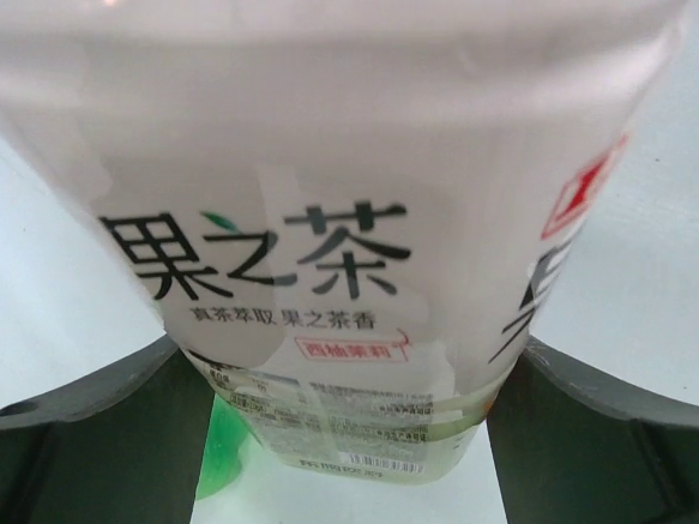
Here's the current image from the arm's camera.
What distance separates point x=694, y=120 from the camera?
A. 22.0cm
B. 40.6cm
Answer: A
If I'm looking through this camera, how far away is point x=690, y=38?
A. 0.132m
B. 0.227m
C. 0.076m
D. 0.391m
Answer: B
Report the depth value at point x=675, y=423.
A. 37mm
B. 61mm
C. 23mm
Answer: B
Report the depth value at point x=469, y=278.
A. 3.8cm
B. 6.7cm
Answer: B
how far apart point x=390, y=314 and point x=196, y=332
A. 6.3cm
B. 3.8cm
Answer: B
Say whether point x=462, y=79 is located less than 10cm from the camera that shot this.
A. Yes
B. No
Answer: A
